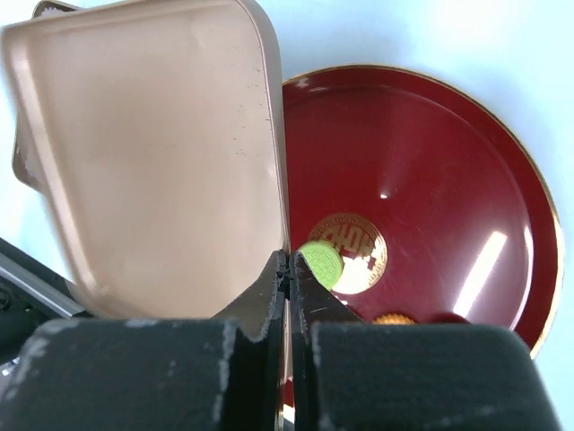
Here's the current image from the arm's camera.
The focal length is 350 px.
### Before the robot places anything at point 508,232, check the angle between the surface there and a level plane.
About 1 degree.

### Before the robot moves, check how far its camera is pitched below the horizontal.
About 67 degrees.

